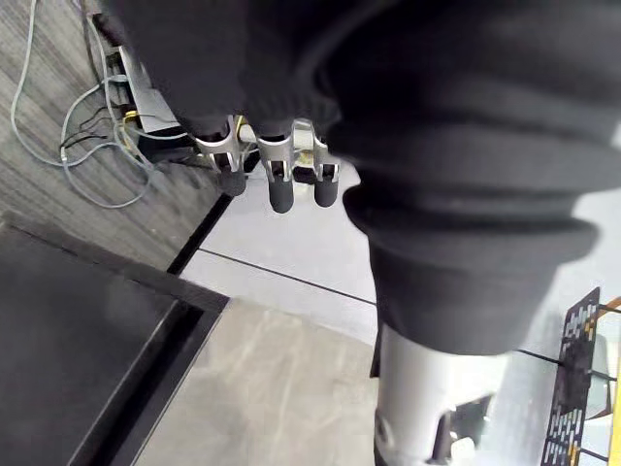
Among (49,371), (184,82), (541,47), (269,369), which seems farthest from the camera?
(49,371)

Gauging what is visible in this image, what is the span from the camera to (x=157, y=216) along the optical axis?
31.28 inches

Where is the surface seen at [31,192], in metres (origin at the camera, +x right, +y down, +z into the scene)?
(-0.553, -0.098, 0.563)

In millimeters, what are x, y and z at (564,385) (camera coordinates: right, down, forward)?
(381, 220, 454)

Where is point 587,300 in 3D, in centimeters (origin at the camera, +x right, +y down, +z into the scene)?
(44.2, 9.3, 48.1)

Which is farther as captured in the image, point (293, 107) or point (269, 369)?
point (269, 369)

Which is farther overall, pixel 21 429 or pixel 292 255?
pixel 292 255

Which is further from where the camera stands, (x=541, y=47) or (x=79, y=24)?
(x=79, y=24)

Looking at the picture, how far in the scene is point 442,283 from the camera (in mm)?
46

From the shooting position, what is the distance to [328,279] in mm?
714

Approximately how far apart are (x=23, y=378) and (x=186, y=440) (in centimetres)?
15.7

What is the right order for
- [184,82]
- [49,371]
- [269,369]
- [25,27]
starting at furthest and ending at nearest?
[25,27], [49,371], [269,369], [184,82]

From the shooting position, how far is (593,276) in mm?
581

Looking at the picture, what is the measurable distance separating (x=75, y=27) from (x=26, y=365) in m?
0.660

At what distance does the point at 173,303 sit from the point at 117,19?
202 millimetres

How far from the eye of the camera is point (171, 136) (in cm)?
72.9

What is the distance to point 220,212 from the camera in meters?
0.922

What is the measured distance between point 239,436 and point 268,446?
0.018 meters

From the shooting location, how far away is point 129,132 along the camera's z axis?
68.0 centimetres

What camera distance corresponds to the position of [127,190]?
72.1 cm

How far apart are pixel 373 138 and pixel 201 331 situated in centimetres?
19.2

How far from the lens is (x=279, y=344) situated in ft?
0.592

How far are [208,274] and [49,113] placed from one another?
467mm
